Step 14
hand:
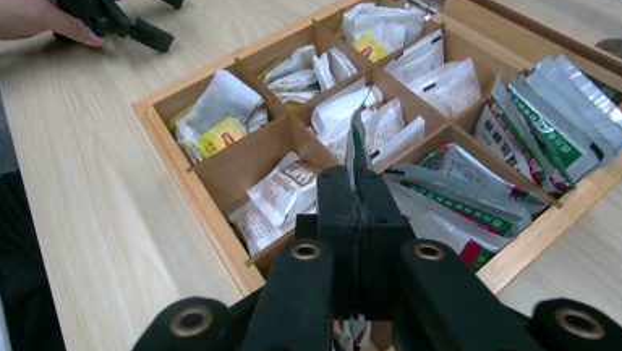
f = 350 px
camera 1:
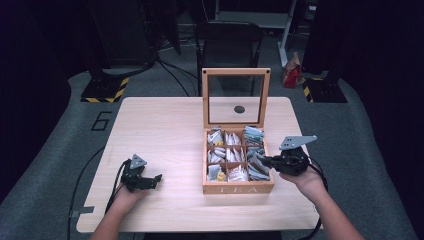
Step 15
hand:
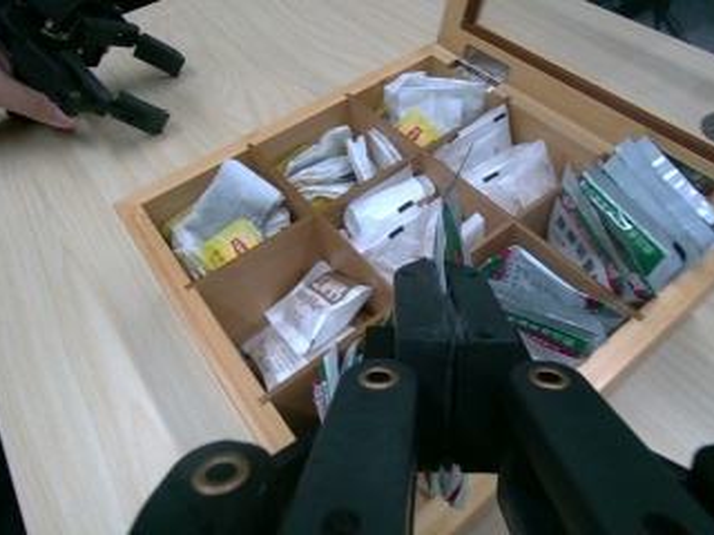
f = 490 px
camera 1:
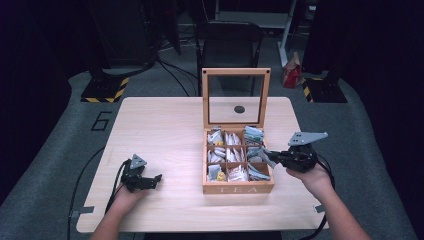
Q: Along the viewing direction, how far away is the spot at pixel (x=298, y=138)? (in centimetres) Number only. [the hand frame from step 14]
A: 23.1
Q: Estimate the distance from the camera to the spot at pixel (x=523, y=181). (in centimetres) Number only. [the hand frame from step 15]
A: 26.9
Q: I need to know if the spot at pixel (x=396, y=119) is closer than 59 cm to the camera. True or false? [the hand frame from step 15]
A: true
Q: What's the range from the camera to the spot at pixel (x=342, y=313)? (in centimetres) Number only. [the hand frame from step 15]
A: 22.9
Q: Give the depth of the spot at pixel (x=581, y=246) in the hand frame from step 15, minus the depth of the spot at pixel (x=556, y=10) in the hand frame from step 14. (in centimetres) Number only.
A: -15.2
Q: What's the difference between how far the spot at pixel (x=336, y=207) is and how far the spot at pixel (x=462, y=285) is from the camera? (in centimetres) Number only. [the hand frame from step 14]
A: 2.6
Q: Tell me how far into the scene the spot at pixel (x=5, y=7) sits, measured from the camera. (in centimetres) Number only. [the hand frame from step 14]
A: 34.2
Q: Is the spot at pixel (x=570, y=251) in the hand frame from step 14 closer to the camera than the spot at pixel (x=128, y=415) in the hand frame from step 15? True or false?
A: true
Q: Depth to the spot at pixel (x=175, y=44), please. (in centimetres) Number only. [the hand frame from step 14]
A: 39.9
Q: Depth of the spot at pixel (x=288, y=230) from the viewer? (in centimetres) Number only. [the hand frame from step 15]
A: 24.3
